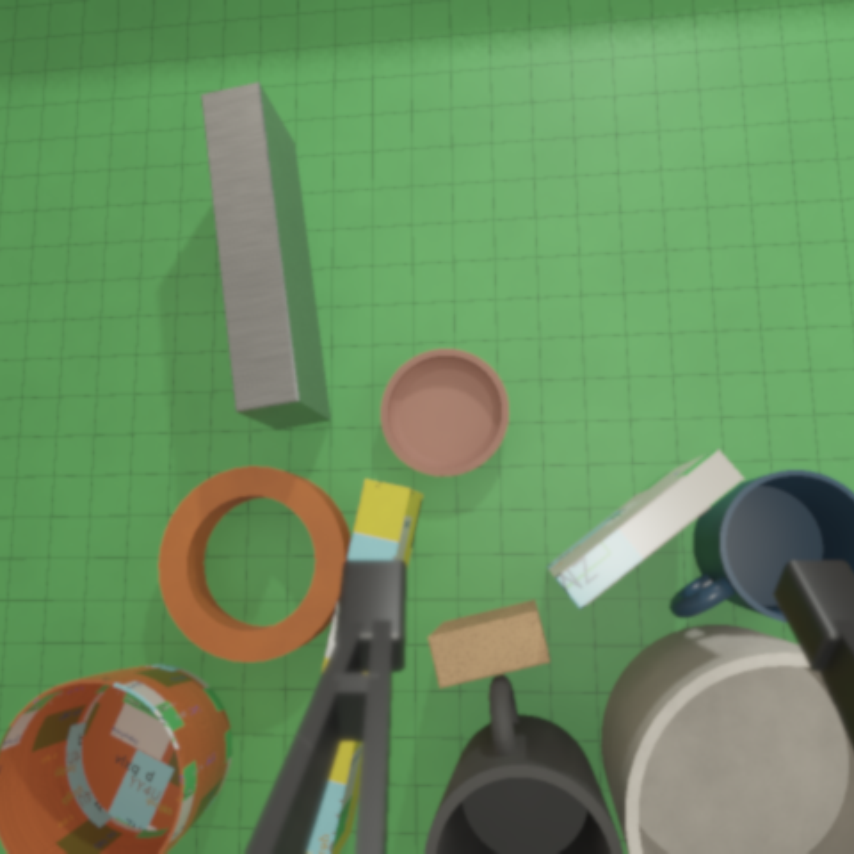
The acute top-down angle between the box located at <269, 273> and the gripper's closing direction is 81°.
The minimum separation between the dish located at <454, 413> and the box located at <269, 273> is 33 mm.
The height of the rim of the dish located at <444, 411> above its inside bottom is 11 mm.
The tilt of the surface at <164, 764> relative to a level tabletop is 0°.
